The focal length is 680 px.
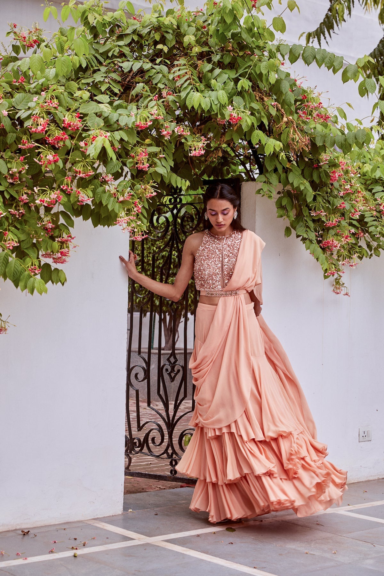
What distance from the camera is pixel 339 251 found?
210 inches

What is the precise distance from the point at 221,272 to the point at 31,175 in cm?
138

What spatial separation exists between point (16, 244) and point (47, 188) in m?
0.34

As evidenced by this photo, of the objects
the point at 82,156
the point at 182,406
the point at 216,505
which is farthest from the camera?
the point at 182,406

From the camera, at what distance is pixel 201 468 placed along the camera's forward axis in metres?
4.34

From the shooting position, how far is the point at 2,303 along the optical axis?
12.8ft

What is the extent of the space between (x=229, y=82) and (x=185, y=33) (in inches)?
16.4

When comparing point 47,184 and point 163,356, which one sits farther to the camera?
point 163,356

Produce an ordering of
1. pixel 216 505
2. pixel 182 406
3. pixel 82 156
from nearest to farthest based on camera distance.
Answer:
pixel 82 156, pixel 216 505, pixel 182 406

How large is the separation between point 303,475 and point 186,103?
2.31 meters

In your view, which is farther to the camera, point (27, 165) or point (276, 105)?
point (276, 105)

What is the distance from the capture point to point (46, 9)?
406 centimetres

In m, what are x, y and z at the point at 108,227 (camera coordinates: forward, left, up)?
(4.21, 0.52, 0.38)

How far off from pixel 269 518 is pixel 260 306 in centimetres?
143

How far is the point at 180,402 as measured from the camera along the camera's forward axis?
17.4 ft

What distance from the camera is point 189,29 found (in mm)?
4230

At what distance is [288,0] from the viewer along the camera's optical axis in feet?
14.6

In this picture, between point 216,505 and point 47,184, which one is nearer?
point 47,184

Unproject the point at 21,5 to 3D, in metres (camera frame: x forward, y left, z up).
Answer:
(5.93, 1.48, 2.46)

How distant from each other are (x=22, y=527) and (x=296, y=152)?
3043 mm

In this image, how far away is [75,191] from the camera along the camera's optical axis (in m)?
3.49

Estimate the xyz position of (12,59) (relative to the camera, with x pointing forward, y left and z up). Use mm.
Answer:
(4082, 1074, 1368)

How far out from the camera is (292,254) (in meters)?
5.34
